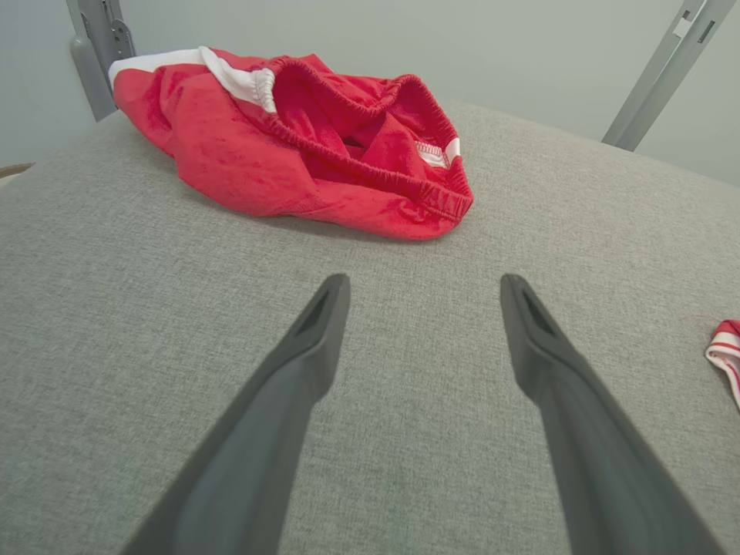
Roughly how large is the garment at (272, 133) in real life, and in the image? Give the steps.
Actual size ≈ 22.8 cm
Endpoints: (123, 110), (461, 163)
Size in the image = √((461 - 123)² + (163 - 110)²) = 342 px
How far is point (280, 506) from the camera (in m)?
0.06
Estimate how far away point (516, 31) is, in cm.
63.8
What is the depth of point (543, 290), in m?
0.24
